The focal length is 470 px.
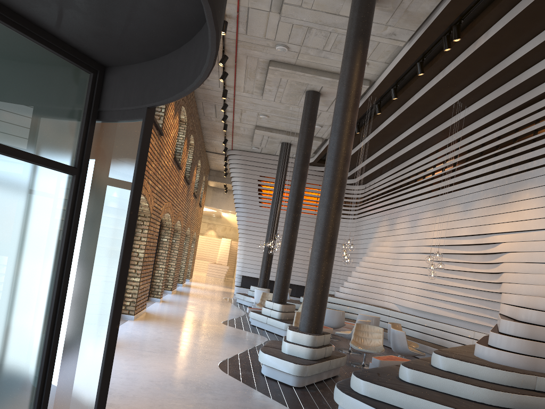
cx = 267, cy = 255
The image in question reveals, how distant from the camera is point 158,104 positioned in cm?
263

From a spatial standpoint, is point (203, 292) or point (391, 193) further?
point (203, 292)

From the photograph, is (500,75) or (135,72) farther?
(500,75)

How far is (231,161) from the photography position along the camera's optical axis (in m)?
20.2

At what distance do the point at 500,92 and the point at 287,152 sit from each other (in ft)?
29.5

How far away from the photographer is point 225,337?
961 centimetres

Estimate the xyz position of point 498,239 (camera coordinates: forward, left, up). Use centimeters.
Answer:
(862, -426, 29)

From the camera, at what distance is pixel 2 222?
2534 mm

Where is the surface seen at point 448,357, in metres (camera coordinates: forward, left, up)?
(5.53, -2.14, -1.20)

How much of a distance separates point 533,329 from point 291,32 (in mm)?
6829

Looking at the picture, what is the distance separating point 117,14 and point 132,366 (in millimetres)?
4917

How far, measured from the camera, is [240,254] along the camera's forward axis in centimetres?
2044

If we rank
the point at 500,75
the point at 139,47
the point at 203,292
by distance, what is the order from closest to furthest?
1. the point at 139,47
2. the point at 500,75
3. the point at 203,292

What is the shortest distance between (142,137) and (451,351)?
16.4 feet

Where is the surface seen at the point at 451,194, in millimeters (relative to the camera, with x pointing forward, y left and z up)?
(10796, -4234, 1395)

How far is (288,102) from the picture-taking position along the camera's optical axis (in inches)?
500

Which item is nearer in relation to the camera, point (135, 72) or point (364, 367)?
point (135, 72)

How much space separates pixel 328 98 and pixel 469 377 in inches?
334

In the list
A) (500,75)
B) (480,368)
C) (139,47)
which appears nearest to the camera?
(139,47)

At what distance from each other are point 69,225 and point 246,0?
691cm

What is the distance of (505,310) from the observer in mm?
7389

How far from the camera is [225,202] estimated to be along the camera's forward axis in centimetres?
3257

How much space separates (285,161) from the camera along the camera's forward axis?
1688 centimetres
